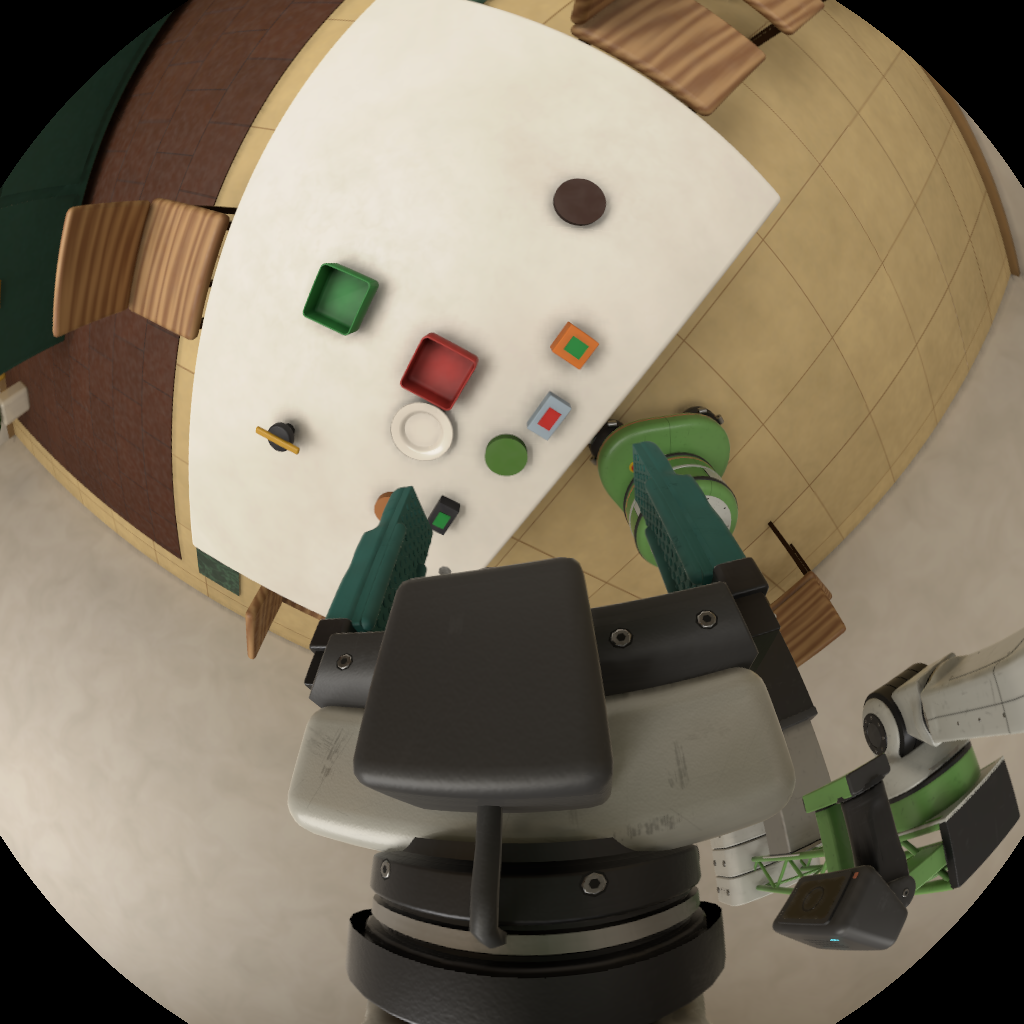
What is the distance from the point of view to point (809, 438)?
1422mm

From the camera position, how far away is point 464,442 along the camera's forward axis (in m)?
0.677

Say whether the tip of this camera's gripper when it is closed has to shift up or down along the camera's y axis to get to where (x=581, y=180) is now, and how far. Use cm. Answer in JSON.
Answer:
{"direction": "up", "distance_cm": 48.8}

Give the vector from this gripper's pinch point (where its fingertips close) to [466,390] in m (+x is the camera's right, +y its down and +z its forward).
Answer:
(-0.086, -0.205, 0.458)

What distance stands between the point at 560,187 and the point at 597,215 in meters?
0.072

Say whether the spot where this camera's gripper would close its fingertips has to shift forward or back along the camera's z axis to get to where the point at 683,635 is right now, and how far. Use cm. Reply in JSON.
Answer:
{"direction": "back", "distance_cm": 9.6}

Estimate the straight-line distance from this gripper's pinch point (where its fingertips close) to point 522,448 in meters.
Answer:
0.516

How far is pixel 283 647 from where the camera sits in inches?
96.54

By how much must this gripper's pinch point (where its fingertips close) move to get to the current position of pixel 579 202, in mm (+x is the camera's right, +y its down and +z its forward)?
(96, -457, 246)

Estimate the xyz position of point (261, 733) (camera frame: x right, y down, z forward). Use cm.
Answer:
(-181.5, 160.5, 186.0)

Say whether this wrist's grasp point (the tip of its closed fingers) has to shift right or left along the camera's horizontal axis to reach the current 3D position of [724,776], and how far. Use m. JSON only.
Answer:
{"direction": "right", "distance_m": 0.026}

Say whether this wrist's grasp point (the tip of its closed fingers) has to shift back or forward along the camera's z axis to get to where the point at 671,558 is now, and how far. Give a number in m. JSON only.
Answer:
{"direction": "back", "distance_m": 0.046}

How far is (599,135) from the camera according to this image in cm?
33.9

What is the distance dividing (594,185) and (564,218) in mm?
77

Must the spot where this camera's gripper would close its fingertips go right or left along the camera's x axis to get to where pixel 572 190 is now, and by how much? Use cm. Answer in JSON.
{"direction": "right", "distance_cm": 8.5}

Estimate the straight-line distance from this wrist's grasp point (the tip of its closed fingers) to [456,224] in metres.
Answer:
0.533

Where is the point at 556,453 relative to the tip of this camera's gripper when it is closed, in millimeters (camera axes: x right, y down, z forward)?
(79, -103, 532)

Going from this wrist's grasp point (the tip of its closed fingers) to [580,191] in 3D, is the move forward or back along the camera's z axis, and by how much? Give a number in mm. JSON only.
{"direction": "forward", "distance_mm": 235}

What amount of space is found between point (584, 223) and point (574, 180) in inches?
2.97

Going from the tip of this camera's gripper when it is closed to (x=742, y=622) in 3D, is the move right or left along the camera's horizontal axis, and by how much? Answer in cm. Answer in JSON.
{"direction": "right", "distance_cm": 3.9}
